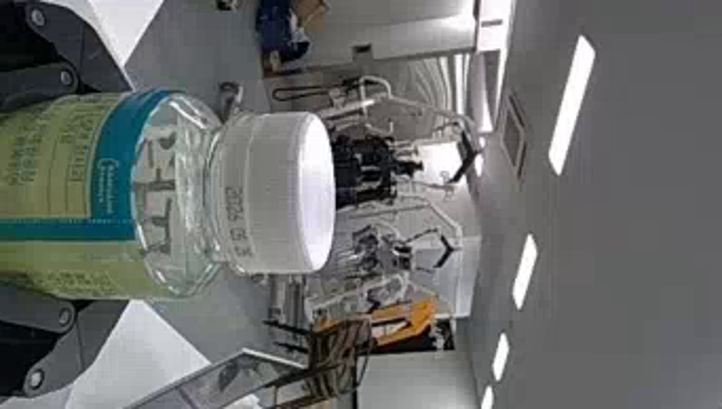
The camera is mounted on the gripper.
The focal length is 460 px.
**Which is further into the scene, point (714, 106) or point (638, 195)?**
point (638, 195)

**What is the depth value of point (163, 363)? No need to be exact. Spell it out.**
seventy-nine centimetres

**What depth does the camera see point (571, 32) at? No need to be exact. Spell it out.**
three hundred fifty-six centimetres

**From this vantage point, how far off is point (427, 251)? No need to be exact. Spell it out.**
four hundred twenty-eight centimetres

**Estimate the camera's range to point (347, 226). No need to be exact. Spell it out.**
four hundred seventy-five centimetres

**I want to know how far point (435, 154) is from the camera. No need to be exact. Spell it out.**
five hundred twenty-seven centimetres

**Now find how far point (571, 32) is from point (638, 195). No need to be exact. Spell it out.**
one hundred forty-three centimetres

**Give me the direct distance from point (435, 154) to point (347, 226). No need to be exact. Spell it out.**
one hundred thirty-seven centimetres

